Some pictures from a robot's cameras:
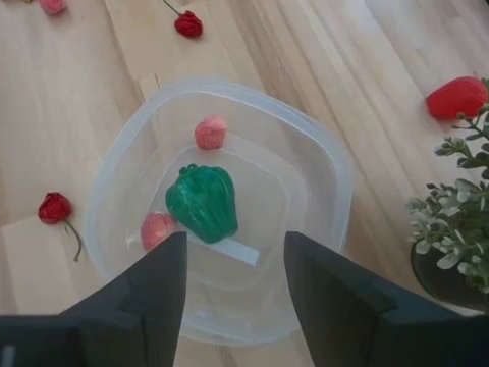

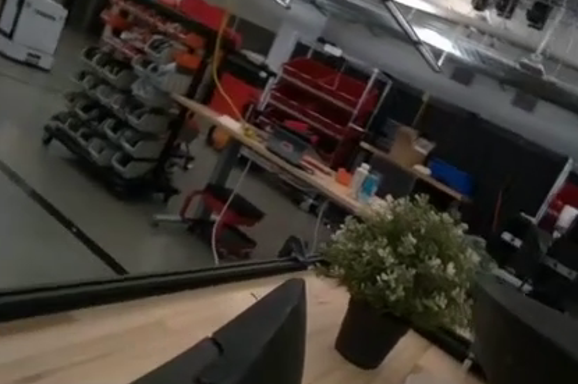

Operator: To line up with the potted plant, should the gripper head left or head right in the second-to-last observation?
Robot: Right.
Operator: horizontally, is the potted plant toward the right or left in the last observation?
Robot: Right.
